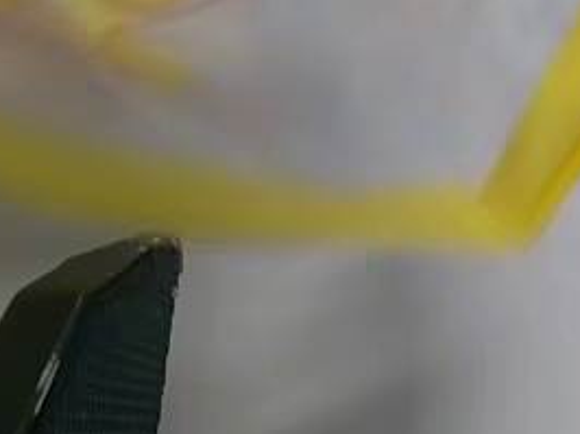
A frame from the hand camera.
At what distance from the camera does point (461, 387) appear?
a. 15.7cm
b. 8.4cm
a
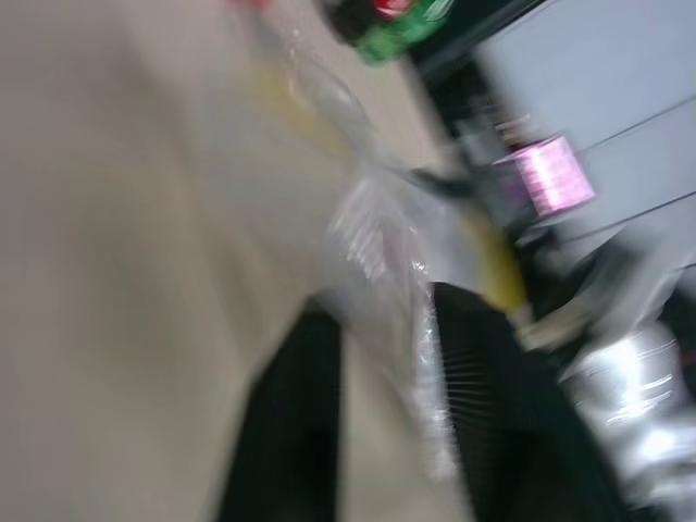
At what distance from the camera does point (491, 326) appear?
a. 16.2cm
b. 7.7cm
b
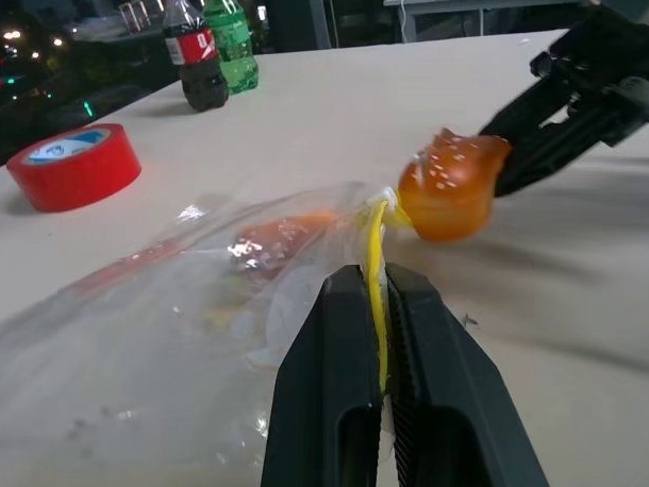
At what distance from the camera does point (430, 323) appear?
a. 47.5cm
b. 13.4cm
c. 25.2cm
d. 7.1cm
d
